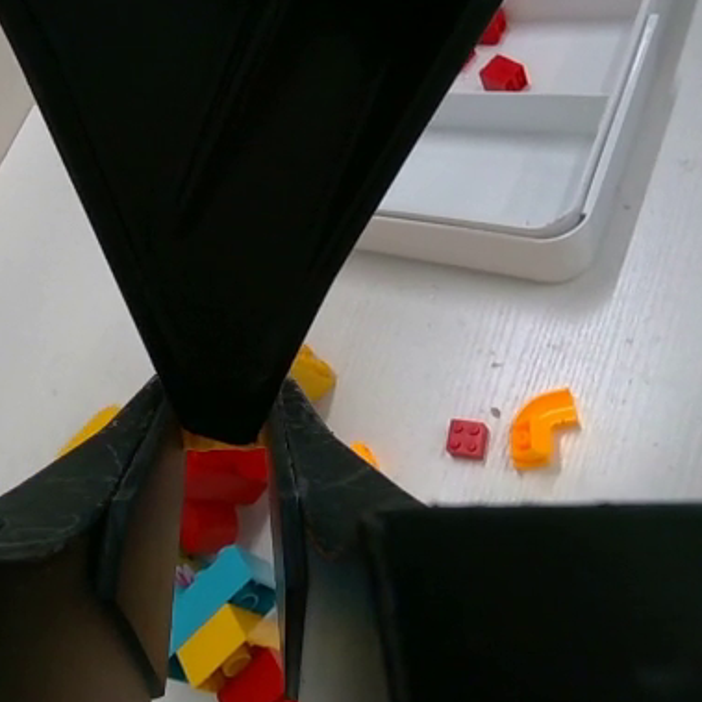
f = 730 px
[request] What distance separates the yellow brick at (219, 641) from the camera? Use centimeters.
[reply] 30.2 centimeters
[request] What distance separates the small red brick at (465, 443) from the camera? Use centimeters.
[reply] 34.2 centimeters
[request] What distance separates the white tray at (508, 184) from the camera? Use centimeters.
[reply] 39.0 centimeters
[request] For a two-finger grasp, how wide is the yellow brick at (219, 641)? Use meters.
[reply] 0.020 meters
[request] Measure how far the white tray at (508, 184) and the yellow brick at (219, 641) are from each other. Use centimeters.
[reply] 27.1 centimeters
